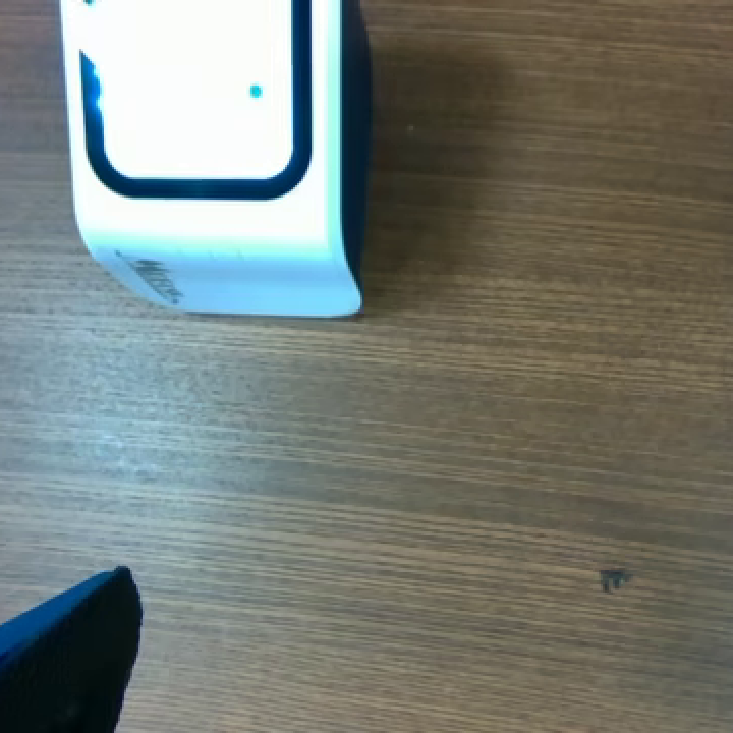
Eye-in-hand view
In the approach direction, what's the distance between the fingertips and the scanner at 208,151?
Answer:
137 mm.
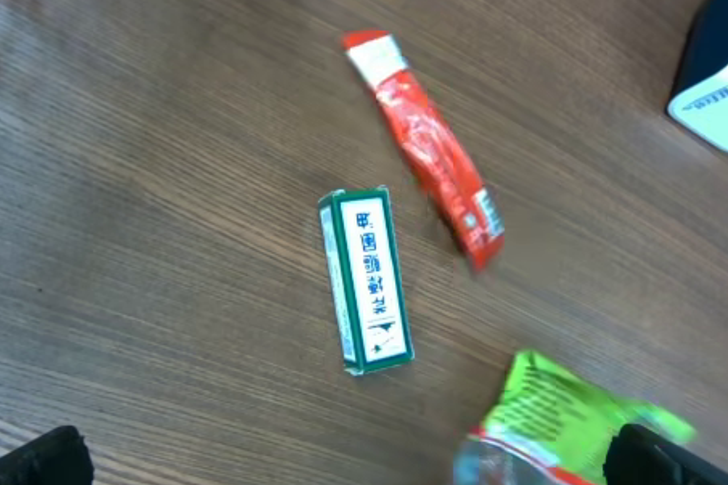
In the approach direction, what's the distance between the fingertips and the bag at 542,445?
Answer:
169 mm.
